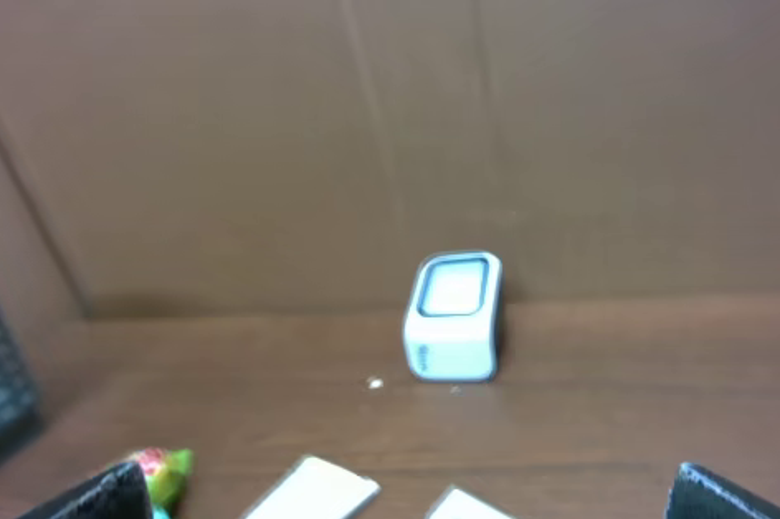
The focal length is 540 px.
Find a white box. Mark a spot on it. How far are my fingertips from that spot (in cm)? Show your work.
Where the fingertips would meet: pixel (403, 492), depth ≈ 9.5 cm
White box: pixel (451, 311), depth ≈ 54.3 cm
Forward = object depth - fingertip depth = 54.3 - 9.5 = 44.8 cm
Right of the fingertips ≈ 4.8 cm
Down from the fingertips ≈ -1.8 cm
Distance = √(forward² + right² + down²) = √(44.8² + 4.8² + (-1.8)²) = 45.1 cm
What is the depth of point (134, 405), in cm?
67.1
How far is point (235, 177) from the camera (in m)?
0.742
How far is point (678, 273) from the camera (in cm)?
58.3
